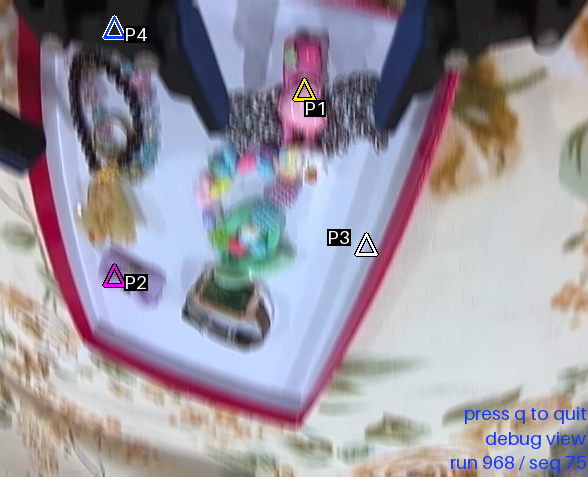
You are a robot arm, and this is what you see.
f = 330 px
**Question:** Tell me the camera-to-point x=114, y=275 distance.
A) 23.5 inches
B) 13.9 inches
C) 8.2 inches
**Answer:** C

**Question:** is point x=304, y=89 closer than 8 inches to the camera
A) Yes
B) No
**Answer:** A

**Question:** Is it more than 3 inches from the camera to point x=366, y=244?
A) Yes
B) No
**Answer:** A

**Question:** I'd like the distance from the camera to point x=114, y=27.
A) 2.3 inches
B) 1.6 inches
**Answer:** A

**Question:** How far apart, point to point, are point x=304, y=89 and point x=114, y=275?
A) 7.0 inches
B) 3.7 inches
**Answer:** A

